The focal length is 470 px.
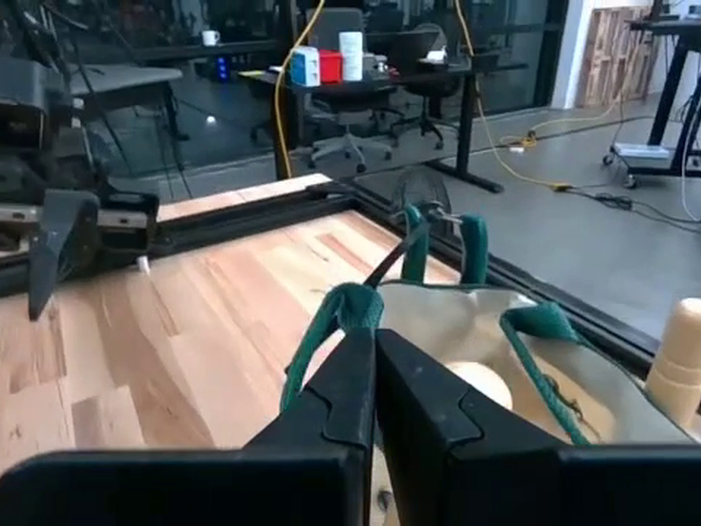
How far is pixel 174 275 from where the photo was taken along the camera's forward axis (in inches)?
21.34

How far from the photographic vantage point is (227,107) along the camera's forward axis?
3541 millimetres

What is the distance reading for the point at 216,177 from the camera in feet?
10.889

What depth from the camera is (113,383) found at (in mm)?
385

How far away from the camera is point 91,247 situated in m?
0.309

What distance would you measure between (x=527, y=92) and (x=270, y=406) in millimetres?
5197

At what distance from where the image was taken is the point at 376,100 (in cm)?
334.9

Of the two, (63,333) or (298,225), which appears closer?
(63,333)

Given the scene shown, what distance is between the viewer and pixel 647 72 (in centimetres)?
479.8

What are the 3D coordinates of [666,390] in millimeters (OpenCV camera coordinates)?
(111, 45, 168)

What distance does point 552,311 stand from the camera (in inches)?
8.32

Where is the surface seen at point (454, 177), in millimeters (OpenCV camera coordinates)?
(719, -590, 3283)

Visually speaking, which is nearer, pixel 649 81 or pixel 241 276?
pixel 241 276

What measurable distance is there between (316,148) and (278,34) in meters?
0.871

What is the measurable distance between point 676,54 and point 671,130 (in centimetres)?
55.4

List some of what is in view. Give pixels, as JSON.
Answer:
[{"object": "green strap", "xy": [341, 322]}]

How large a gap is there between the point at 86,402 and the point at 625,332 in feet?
1.485

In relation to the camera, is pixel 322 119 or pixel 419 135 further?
pixel 419 135
